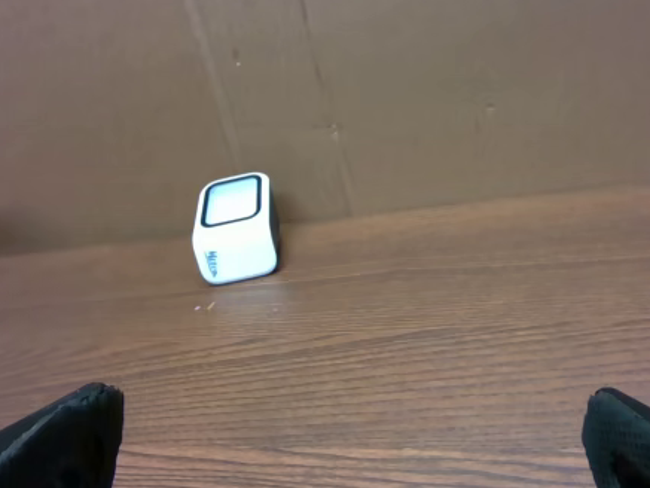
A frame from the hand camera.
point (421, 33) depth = 52.6 cm
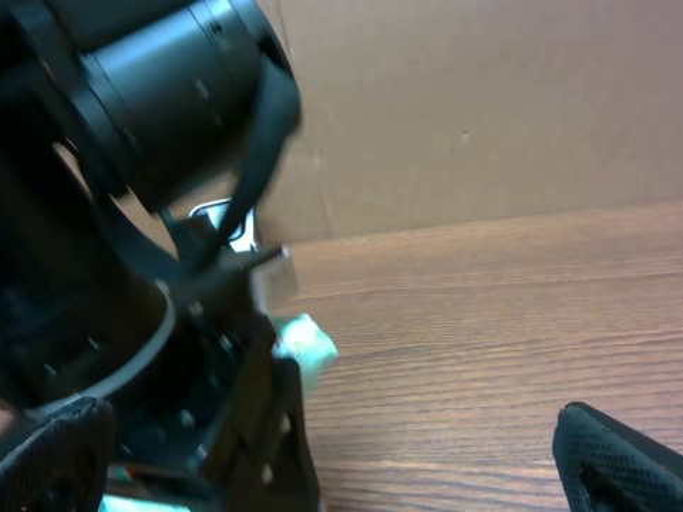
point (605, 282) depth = 43.0 cm
